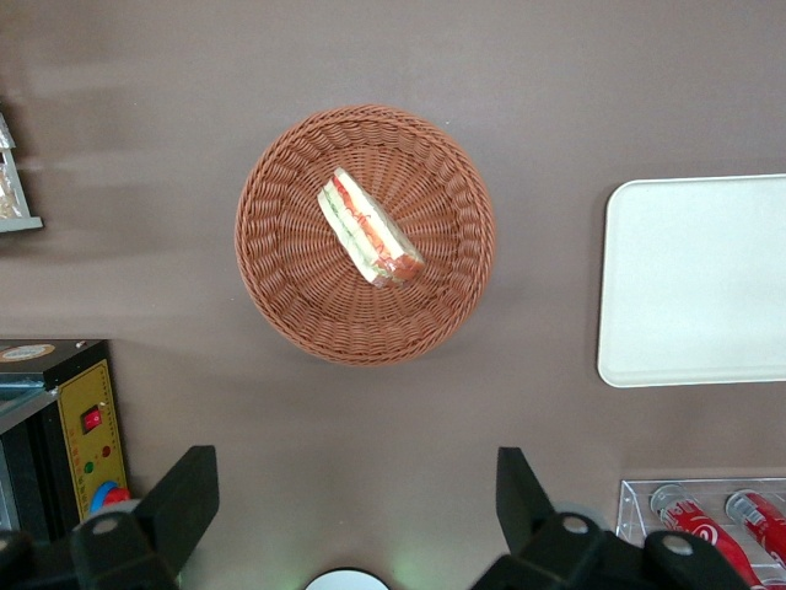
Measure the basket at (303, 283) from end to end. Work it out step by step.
Actual size ~ 28.7 cm
Edges: (364, 106), (364, 364)
Apparent size = 364 - 106 = 258 px
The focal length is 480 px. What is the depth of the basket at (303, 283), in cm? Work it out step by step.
Distance = focal length * actual size / apparent size = 480 * 28.7 / 258 = 53.4 cm
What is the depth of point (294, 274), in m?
0.585
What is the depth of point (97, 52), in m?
0.540
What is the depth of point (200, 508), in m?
0.136
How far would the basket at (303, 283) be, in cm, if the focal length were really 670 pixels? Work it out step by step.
Distance = focal length * actual size / apparent size = 670 * 28.7 / 258 = 74.5 cm
